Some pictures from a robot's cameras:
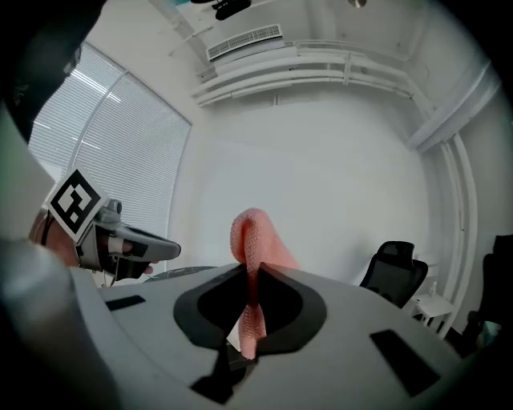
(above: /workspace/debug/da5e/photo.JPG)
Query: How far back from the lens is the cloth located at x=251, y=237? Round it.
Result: 4 inches.
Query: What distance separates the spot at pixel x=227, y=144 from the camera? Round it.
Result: 58 inches.
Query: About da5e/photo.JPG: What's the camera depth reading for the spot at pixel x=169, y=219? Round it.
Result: 49 inches.
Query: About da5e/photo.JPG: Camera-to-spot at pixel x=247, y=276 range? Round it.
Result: 4 inches.
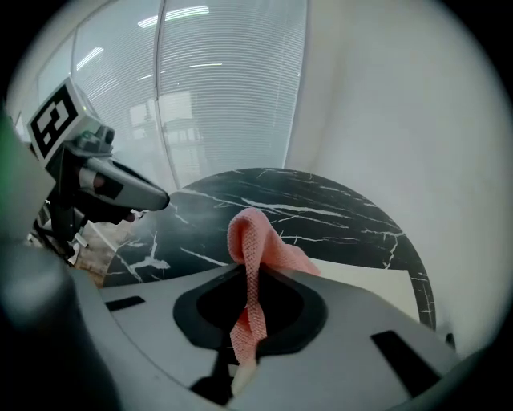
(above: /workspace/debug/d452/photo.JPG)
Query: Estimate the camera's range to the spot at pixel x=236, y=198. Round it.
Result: 12 inches.
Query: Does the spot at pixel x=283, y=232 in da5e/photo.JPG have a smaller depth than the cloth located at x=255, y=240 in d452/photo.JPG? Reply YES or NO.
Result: NO.
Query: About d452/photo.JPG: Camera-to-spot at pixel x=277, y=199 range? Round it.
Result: 13 inches.
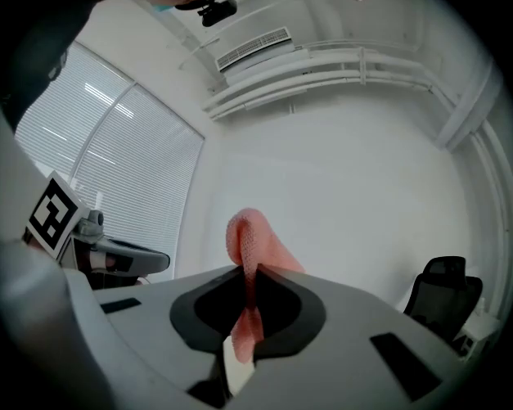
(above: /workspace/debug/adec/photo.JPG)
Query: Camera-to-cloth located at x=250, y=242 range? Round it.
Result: 4 inches.
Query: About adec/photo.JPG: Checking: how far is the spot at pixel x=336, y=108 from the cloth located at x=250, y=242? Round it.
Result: 68 inches.
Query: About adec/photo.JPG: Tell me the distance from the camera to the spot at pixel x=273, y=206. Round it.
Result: 43 inches.
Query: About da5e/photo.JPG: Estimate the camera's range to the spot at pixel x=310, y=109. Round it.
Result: 46 inches.
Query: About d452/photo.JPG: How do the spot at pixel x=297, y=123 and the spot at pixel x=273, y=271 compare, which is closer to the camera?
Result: The spot at pixel x=273, y=271.
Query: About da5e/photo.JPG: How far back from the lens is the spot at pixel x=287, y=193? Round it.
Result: 44 inches.
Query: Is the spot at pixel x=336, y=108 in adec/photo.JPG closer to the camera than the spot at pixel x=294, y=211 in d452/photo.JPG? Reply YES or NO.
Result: NO.
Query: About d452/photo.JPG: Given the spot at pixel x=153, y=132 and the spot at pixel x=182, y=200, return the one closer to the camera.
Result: The spot at pixel x=182, y=200.
